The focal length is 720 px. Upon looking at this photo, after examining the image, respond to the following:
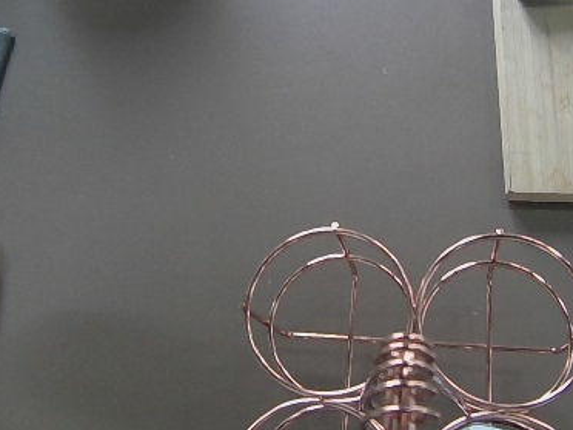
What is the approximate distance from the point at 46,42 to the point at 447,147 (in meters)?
0.344

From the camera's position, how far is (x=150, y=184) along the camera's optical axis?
1.797ft

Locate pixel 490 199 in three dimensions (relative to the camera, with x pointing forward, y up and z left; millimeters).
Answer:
(511, 11, -148)

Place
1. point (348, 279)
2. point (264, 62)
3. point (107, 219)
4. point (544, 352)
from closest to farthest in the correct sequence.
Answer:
point (544, 352)
point (348, 279)
point (107, 219)
point (264, 62)

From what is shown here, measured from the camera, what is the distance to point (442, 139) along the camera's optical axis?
53.3 centimetres

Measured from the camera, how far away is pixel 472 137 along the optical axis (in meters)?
0.531

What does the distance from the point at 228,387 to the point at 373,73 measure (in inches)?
10.28

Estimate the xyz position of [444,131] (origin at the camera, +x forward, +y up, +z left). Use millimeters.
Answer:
(535, 63, -120)

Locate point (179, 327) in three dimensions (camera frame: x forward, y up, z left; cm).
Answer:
(50.5, -7.7, 7.3)

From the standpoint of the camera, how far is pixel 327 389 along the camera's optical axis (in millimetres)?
478

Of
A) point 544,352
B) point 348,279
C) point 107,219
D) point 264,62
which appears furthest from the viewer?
point 264,62

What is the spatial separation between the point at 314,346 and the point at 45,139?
0.268 m

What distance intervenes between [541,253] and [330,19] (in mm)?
254

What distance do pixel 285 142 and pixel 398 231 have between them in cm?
11.2

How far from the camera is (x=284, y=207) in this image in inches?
20.79

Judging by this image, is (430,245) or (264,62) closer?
(430,245)

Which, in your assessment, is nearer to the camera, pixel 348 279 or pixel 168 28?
pixel 348 279

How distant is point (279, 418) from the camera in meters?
0.475

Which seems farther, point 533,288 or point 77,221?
point 77,221

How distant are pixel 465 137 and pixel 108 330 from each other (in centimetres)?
29.2

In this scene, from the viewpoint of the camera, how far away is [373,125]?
0.544 m

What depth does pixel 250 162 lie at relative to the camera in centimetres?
54.5

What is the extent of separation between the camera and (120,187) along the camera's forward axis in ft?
1.805
